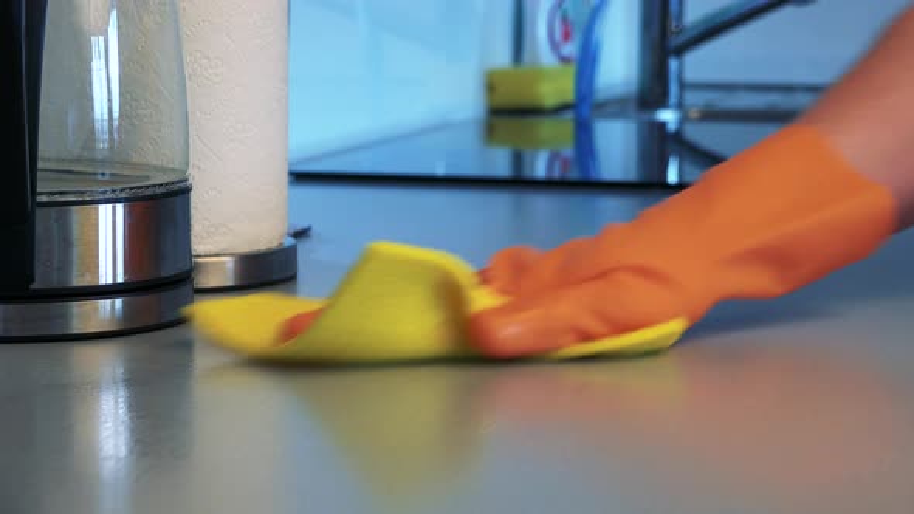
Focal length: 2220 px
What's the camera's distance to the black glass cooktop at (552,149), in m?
2.4 m

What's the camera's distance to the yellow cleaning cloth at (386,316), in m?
1.3 m

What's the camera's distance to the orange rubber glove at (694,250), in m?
1.4 m

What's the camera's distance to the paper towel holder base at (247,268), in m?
1.5 m

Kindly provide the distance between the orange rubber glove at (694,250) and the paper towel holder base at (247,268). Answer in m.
0.3 m

